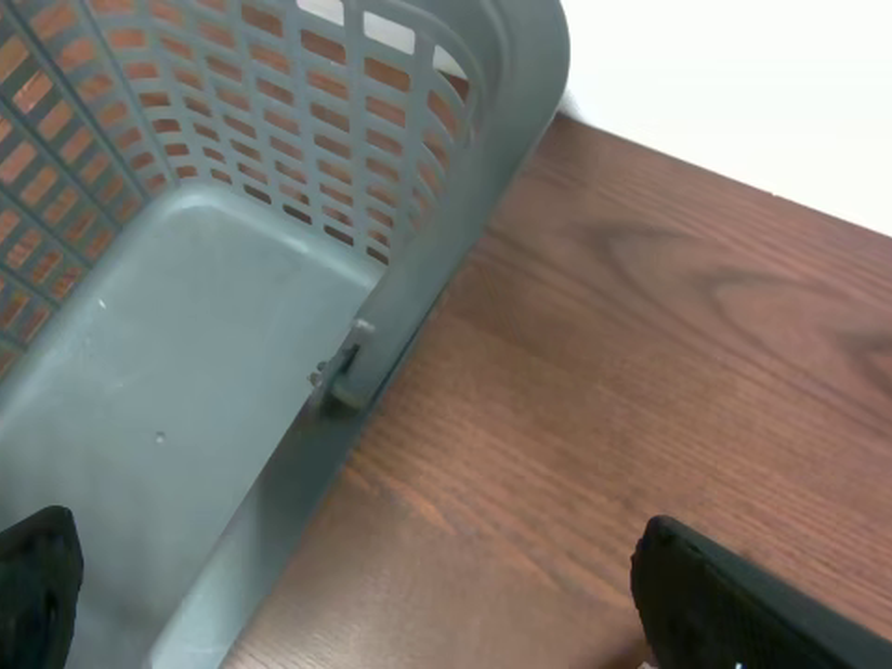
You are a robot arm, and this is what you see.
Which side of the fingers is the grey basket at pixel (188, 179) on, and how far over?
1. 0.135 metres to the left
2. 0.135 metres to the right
1
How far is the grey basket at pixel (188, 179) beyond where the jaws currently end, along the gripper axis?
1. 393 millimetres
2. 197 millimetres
1
